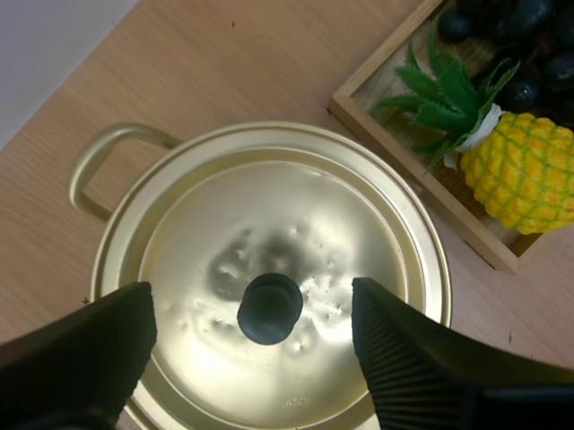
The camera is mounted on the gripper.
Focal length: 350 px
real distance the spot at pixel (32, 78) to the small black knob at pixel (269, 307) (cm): 22
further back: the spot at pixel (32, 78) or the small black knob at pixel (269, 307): spot at pixel (32, 78)
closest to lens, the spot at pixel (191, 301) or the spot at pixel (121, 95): spot at pixel (191, 301)
